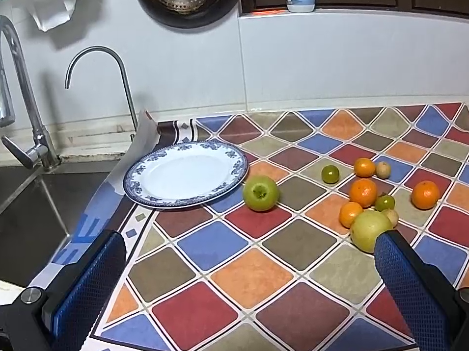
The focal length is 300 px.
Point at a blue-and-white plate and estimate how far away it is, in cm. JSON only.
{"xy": [183, 175], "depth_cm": 51.4}
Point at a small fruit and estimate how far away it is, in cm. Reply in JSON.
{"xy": [260, 190], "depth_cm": 39.5}
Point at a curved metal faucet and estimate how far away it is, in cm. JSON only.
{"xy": [94, 48], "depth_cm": 46.3}
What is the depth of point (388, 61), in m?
0.589
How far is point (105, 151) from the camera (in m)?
0.647
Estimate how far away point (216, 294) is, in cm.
28.9
